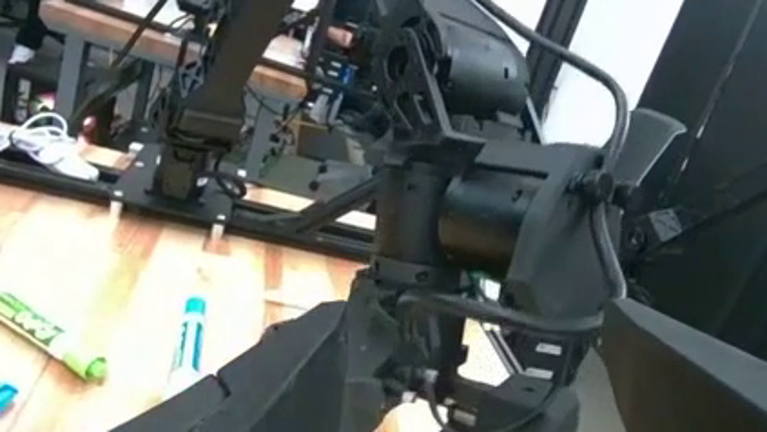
The lateral shift required before the jaws line up with the green-capped marker @ column 2, row 305 is 31.4 centimeters to the left.
Projected onto the approach axis, the distance from the fingertips to the green-capped marker @ column 2, row 305 comes to 27.2 centimeters.
